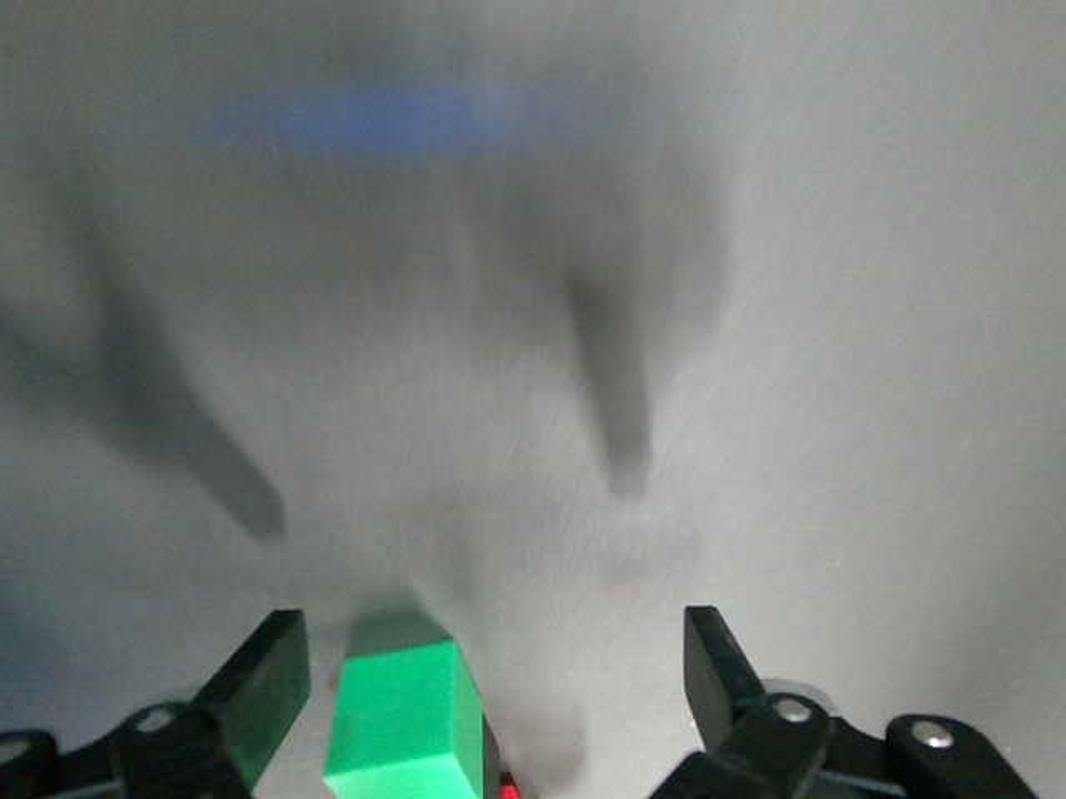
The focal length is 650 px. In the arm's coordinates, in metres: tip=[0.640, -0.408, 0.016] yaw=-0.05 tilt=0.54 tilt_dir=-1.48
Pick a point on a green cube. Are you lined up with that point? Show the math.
Green cube: at (408, 741)
Spot straight below the gripper: (494, 589)
Error right in the picture ≈ -0.025 m
Error up in the picture ≈ -0.023 m
Picture right, in the arm's axes = (cos(yaw), sin(yaw)) = (cos(-0.05), sin(-0.05)) = (0.999, -0.050)
Picture up, in the arm's axes = (-sin(yaw), cos(yaw)) = (0.050, 0.999)
Move = error right · picture right + error up · picture up = -0.025 · (0.999, -0.050) + (-0.023) · (0.050, 0.999) = (-0.026, -0.022) m
New position = tip + move = (0.640, -0.408) + (-0.026, -0.022) = (0.614, -0.430) m
Length of the move = √((-0.026)² + (-0.022)²) = 0.034 m
Lined up (within 0.02 m)? 0.034 ≥ 0.02, so no
